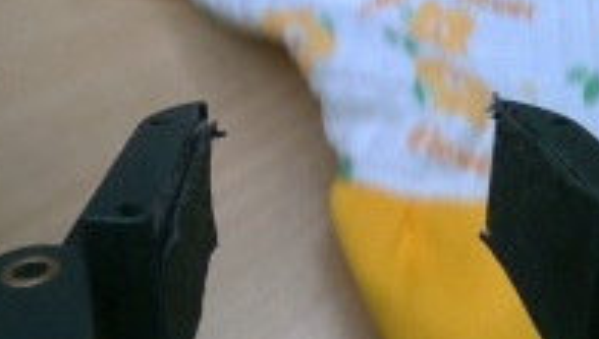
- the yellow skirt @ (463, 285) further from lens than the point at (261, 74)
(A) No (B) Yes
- A
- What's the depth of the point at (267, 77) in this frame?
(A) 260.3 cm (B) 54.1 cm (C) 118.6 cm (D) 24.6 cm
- D
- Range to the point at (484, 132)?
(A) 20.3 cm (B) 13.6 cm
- A
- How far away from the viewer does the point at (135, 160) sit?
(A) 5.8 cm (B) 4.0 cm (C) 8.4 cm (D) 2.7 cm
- C
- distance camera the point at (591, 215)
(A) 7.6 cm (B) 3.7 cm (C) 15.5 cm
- A
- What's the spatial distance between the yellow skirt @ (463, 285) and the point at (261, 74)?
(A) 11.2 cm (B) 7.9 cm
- A
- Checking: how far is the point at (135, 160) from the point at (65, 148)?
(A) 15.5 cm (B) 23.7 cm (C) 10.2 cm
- A
